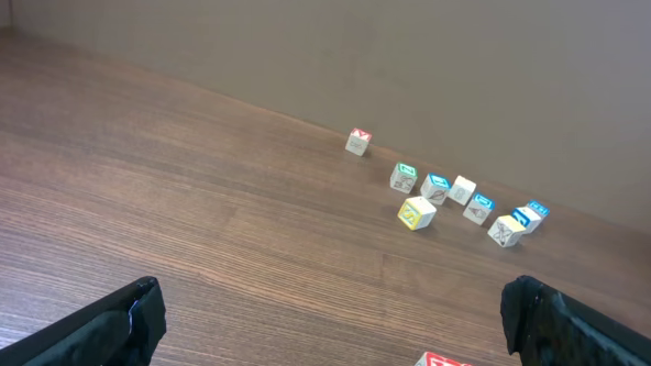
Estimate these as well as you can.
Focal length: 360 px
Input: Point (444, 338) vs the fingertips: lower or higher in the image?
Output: lower
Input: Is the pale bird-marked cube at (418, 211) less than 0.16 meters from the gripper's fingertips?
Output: no
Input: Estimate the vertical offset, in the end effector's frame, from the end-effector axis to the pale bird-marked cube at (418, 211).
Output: 0.165 meters down
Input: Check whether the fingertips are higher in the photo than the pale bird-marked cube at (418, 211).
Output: no
